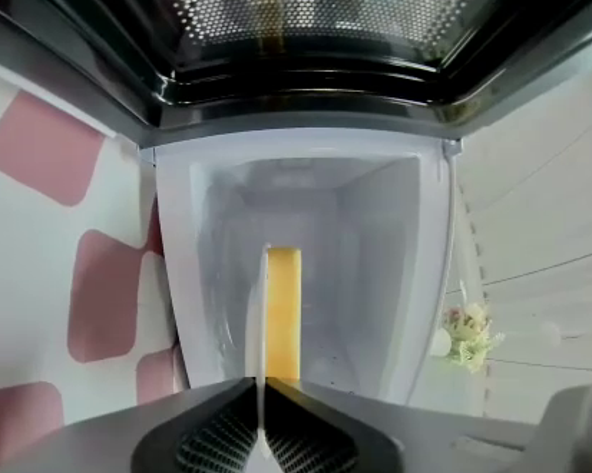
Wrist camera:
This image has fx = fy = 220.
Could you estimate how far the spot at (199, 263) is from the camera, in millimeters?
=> Maybe 166mm.
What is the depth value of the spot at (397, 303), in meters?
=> The camera is 0.193m from the spot at (397, 303).
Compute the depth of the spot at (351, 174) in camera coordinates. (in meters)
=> About 0.302m from the camera.
